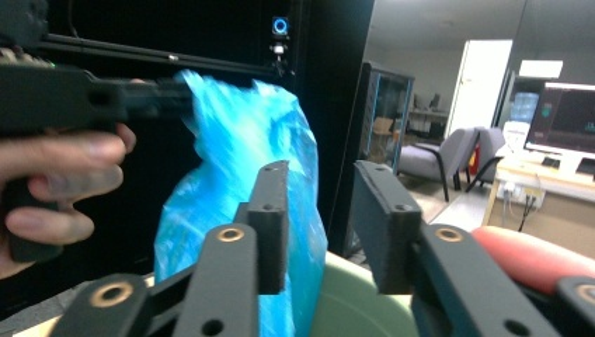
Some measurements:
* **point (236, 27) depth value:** 133 cm
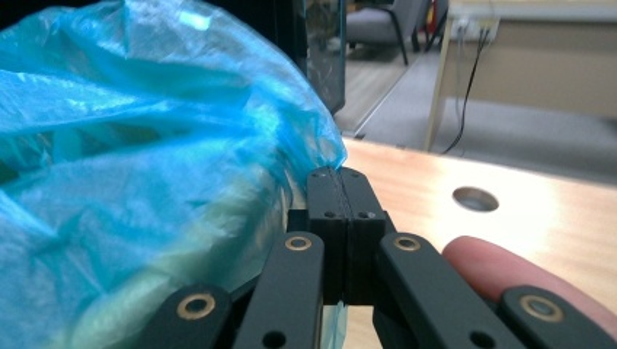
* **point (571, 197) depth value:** 36 cm
